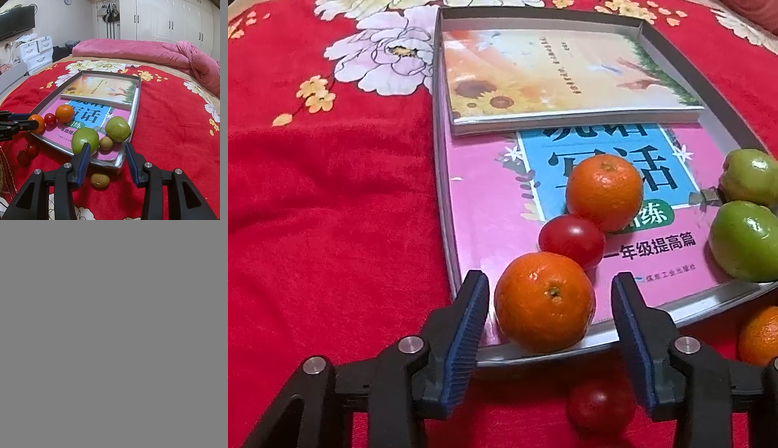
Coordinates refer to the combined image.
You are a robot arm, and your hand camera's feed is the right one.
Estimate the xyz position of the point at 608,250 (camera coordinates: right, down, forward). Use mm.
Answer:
(55, 15, 171)

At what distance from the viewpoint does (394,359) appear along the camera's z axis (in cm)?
7.3

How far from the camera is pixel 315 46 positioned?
257mm

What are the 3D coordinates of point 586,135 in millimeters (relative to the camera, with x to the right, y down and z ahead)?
(56, -60, 218)

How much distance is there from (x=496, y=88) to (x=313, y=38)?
213mm

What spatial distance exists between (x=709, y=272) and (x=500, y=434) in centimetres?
13.9

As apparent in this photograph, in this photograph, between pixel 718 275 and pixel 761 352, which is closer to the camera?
pixel 761 352

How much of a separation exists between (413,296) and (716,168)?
22.3 cm

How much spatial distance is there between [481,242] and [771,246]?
15.2 cm

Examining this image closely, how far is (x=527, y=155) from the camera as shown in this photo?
8.09 inches

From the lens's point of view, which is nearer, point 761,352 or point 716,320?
point 761,352

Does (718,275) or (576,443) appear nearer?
(576,443)

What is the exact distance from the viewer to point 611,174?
6.20 inches

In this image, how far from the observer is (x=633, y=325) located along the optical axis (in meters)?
0.081

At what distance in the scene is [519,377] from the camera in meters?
0.138

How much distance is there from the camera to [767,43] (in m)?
0.349

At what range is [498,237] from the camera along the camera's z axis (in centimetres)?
17.3

